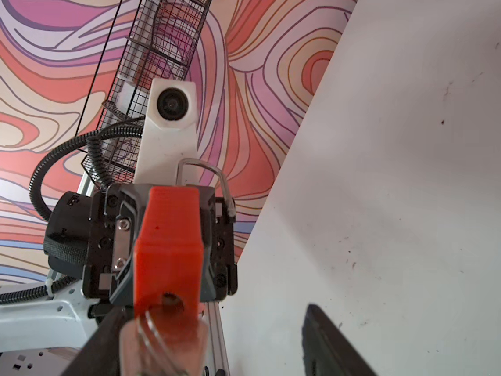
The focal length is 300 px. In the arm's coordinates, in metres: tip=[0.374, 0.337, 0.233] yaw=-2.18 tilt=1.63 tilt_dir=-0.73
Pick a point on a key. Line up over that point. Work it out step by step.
Key: at (165, 365)
Going straight down, the gripper lands: right of the image
Error right in the image ~ 0.000 m
Error up in the image ~ -0.018 m
Image right, in the arm's axes = (cos(yaw), sin(yaw)) = (cos(-2.18), sin(-2.18)) = (-0.572, -0.820)
Image up, in the arm's axes = (-sin(yaw), cos(yaw)) = (0.820, -0.572)
Move = error right * image right + error up * image up = 0.000 * (-0.572, -0.820) + (-0.018) * (0.820, -0.572) = (-0.015, 0.010) m
New position = tip + move = (0.374, 0.337) + (-0.015, 0.010) = (0.359, 0.347) m
Length of the move = sqrt((-0.015)**2 + 0.010**2) = 0.018 m
Lined up already (within 0.02 m)? 0.018 < 0.02, so yes
